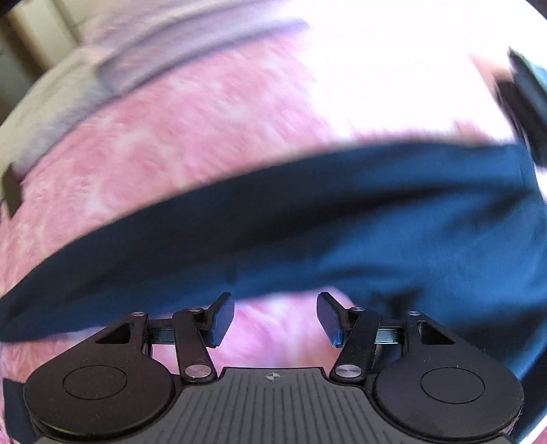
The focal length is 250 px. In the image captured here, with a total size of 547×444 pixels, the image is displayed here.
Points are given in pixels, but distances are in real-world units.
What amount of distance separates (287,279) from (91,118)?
0.583m

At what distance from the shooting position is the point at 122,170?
33.0 cm

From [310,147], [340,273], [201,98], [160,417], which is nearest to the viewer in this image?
[160,417]

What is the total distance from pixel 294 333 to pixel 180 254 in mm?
131

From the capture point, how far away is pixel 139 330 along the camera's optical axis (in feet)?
0.251

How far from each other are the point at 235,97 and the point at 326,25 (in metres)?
0.364

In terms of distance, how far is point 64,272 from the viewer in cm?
25.6

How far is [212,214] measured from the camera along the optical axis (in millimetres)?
247

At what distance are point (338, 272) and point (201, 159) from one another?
8.58 inches

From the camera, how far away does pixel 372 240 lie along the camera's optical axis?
0.202 meters

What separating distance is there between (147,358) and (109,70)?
2.179 ft

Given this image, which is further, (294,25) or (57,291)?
(294,25)

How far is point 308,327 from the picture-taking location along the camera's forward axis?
7.47 inches

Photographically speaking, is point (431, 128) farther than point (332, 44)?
No

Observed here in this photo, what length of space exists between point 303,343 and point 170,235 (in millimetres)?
167

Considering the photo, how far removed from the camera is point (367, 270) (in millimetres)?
197

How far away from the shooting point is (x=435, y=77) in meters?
0.310

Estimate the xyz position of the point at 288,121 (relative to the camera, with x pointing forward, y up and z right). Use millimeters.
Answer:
(308, 151, 27)

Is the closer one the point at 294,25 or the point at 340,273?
the point at 340,273

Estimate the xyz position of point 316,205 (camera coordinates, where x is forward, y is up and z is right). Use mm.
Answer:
(229, 27, 45)

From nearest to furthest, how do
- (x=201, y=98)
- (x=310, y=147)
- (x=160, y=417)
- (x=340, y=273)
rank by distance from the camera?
1. (x=160, y=417)
2. (x=340, y=273)
3. (x=310, y=147)
4. (x=201, y=98)

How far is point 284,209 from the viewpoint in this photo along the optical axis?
233 millimetres

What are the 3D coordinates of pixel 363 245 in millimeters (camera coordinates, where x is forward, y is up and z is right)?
(202, -9, 82)
